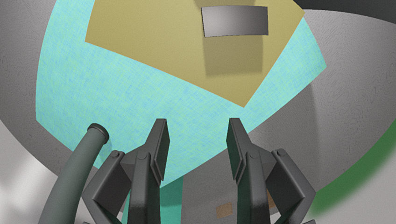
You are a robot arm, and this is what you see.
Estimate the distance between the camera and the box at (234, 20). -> 25.1 cm
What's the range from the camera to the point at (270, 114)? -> 42.5 cm
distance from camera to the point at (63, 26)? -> 26.0 cm
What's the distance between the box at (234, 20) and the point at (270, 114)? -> 29.3 cm
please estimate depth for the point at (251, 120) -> 43.6 cm
